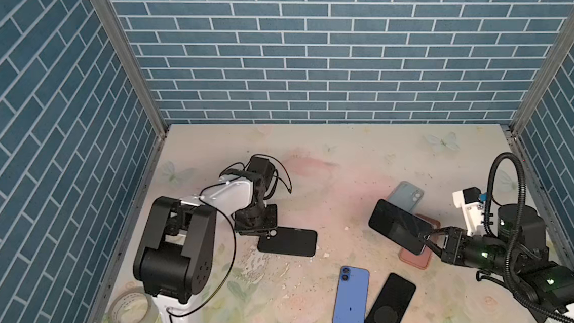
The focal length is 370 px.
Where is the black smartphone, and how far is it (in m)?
(393, 300), 0.868 m
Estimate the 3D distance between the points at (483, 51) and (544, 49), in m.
0.17
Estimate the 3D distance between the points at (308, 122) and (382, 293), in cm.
61.4
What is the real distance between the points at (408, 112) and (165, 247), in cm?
90.5
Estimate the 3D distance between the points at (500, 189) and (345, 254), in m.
0.51
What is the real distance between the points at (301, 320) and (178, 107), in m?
0.78
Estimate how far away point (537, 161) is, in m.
1.17
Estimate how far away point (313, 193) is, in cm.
107.4
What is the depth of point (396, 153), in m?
1.17
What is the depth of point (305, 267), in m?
0.93
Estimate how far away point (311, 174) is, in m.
1.11
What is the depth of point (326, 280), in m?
0.91
